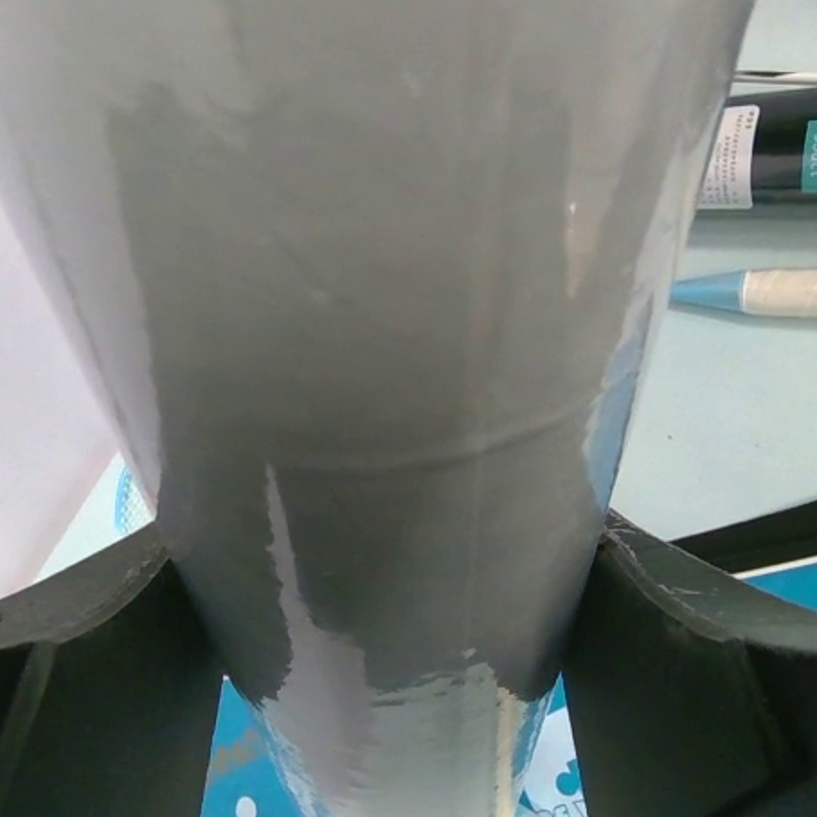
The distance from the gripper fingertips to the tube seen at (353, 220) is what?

4.0in in a straight line.

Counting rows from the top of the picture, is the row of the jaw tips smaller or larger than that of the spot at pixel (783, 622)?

The row number is smaller for the jaw tips.

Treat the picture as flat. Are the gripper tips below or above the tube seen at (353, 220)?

In the picture, the gripper tips are below the tube seen at (353, 220).

